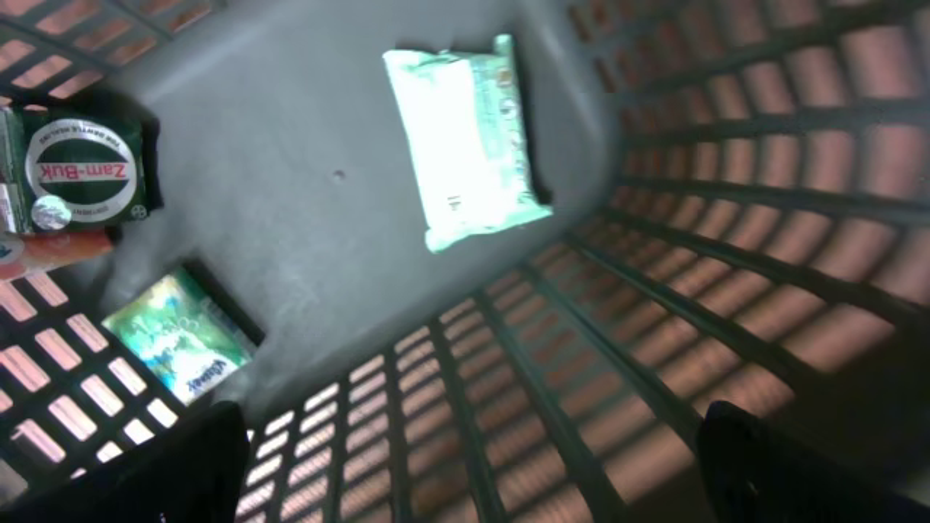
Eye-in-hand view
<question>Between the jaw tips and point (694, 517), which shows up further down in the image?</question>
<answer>point (694, 517)</answer>
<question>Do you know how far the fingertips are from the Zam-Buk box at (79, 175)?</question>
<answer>about 27.8 centimeters</answer>
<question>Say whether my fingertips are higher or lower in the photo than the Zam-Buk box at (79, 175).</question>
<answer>lower</answer>
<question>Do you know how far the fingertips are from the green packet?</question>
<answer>about 26.5 centimeters</answer>
